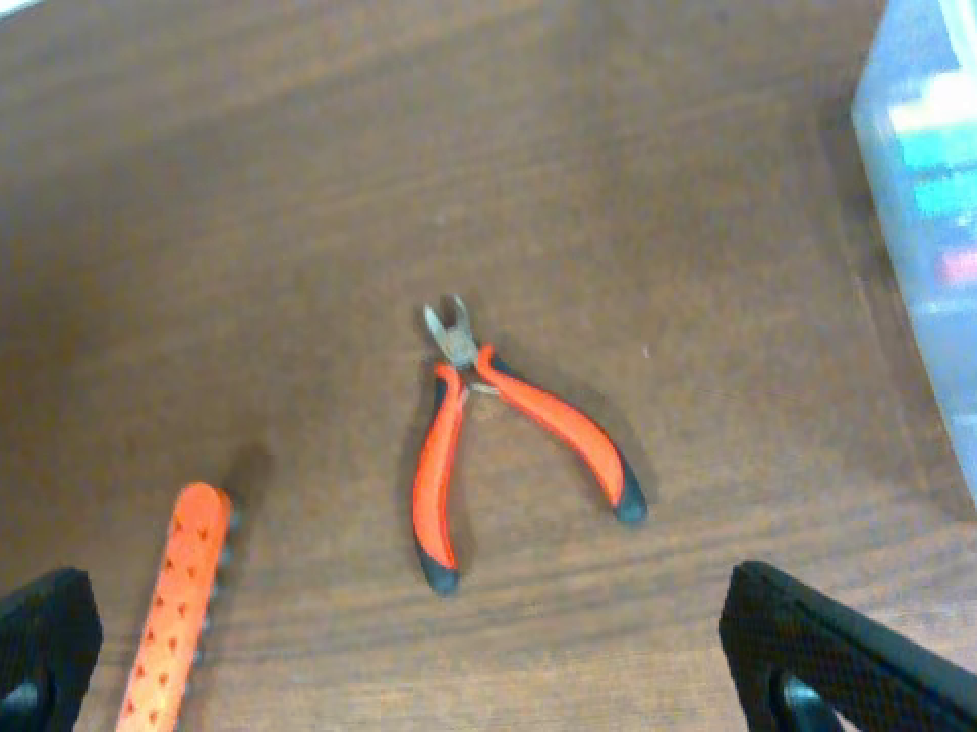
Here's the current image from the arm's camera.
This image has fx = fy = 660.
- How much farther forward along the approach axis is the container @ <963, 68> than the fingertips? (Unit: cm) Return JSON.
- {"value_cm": 9.3}
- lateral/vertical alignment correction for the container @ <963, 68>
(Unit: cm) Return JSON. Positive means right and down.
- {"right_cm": 12.5, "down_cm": -6.8}
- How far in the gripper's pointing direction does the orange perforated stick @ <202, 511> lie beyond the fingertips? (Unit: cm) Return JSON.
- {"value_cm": 13.4}
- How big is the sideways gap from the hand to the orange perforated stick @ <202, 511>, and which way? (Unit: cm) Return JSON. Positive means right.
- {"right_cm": -8.2}
